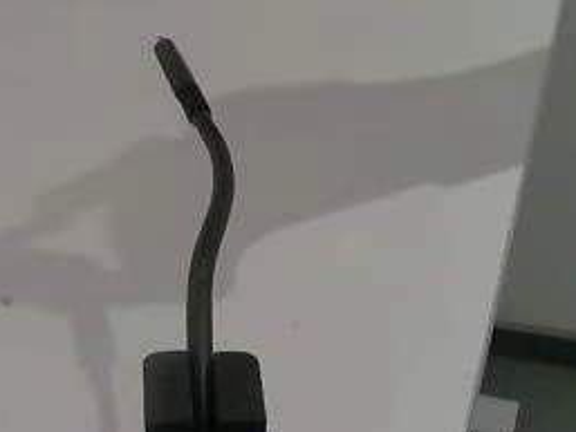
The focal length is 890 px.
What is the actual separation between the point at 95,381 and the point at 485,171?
0.178 m

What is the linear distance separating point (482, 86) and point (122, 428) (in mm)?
227

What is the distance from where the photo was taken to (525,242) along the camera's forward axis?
1.105 meters

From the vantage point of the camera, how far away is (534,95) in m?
0.405

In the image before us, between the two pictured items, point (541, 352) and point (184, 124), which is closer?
point (184, 124)

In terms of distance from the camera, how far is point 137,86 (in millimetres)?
427

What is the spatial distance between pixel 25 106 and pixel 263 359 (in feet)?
0.643

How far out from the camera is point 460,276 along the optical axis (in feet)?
1.081

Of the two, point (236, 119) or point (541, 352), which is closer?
point (236, 119)

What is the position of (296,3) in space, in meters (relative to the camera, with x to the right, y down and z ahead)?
(0.003, -0.107, 0.469)

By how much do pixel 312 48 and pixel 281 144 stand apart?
7.1 centimetres

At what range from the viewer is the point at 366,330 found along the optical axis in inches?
12.28

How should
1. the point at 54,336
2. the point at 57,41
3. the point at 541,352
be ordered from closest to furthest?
1. the point at 54,336
2. the point at 57,41
3. the point at 541,352

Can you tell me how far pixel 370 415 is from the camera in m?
0.285

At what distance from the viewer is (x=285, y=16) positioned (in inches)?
18.09

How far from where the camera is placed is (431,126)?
1.286 ft

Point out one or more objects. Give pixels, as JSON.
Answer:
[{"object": "held stretch", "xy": [216, 207]}]

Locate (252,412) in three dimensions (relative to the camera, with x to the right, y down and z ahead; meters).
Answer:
(-0.006, 0.035, 0.155)
